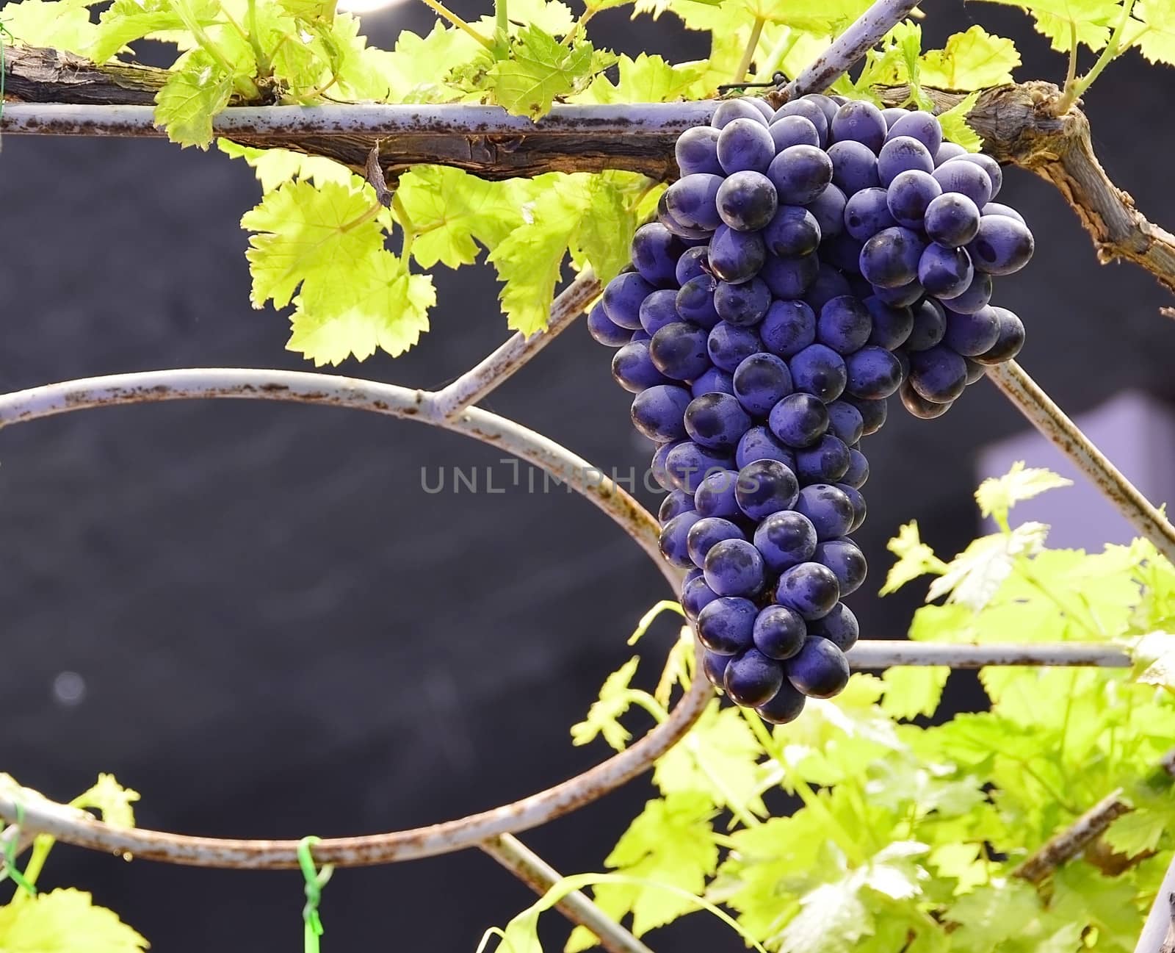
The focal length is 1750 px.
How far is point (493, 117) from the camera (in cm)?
64.7
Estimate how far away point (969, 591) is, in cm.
91.1
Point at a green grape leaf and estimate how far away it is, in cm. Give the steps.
Position in the image: (361, 309)
Edge pixels: (291, 333), (432, 287)
Size in the image = sqrt((432 - 291)^2 + (333 - 287)^2) = 148 px
Actual size ≈ 6.5 cm
Depth = focal length * actual size / size in the image = 1750 * 6.5 / 148 = 76.9 cm
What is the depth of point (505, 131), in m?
0.65
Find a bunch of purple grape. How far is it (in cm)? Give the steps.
Position in the image: (799, 358)
Edge pixels: (728, 692), (855, 105)
Size in the image = sqrt((855 - 728)^2 + (692 - 105)^2) = 601 px
Actual size ≈ 20.3 cm
Depth = focal length * actual size / size in the image = 1750 * 20.3 / 601 = 59.1 cm
